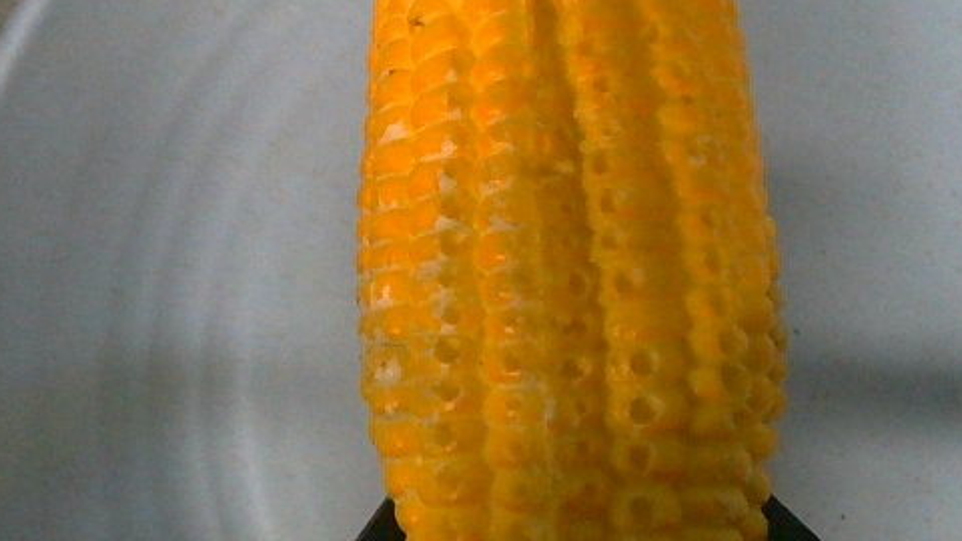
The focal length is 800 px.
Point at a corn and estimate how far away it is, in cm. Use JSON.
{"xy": [574, 335], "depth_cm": 7.3}
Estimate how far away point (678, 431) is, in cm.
7.3
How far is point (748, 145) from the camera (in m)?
0.083
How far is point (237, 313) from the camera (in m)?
0.129
